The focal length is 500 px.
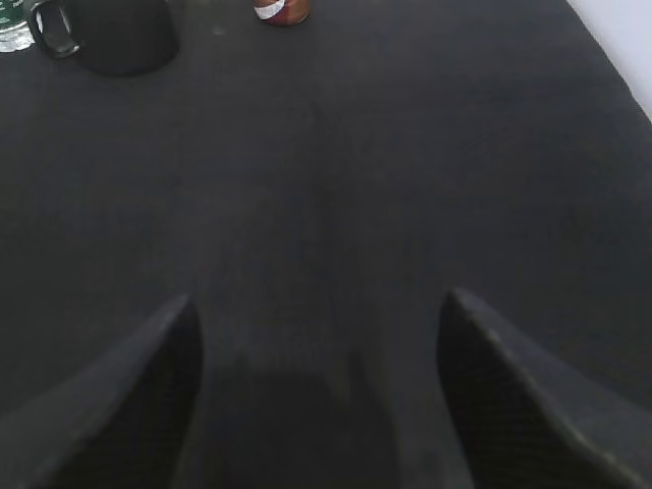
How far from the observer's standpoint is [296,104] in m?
0.40

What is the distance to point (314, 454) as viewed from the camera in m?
0.24

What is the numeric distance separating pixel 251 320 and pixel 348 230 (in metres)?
0.09

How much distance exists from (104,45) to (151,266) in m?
0.21

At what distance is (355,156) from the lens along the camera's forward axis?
14.47 inches

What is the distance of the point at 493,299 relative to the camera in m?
0.30

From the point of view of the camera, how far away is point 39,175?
352mm

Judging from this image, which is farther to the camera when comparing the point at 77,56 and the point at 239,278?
the point at 77,56

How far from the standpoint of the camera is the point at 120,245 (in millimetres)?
318

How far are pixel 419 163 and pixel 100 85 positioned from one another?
26.7 centimetres

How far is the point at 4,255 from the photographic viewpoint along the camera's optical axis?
0.31m

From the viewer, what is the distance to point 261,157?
366 mm

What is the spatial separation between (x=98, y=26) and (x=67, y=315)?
23.2 cm

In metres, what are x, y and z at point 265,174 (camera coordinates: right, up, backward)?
(-0.045, 0.036, -0.355)

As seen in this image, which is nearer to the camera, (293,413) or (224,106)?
(293,413)

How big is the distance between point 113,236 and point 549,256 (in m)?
0.28

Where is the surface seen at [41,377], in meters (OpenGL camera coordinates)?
(-0.152, -0.080, -0.267)

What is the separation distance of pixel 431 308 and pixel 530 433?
0.716ft

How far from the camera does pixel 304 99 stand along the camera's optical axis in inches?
16.01

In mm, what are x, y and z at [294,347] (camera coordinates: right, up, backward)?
(-18, -68, -277)
